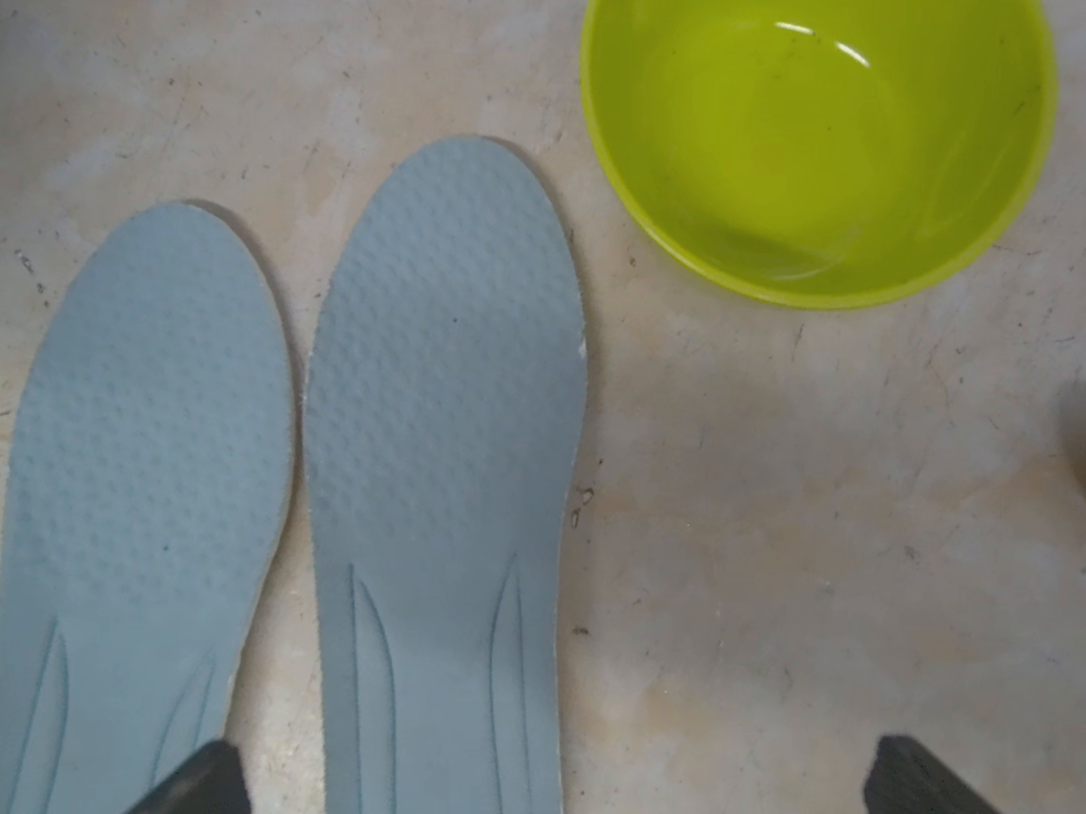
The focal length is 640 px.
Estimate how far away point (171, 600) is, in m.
0.18
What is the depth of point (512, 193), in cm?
19.6
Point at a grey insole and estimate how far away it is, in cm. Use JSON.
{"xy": [148, 483], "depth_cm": 18.8}
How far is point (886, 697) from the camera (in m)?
0.18
